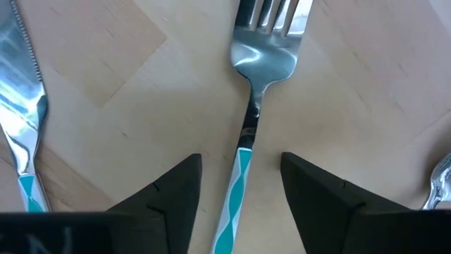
Using the camera on my hand, how far up or down is the teal utensil handle located at column 226, row 231 from where I point?

Down 36 mm.

Before grasping, in my camera's picture, do I need to go up or down to point straight at the fork located at column 271, row 20?

Up.

Tell me the along-axis distance from the gripper's tips to the fork located at column 271, row 20.

~7 mm.

How far left or right of the fingertips is the fork located at column 271, row 20?

Right 9 mm.

What lateral correction lines the TCP up with the teal utensil handle located at column 226, row 231?

Left 9 mm.

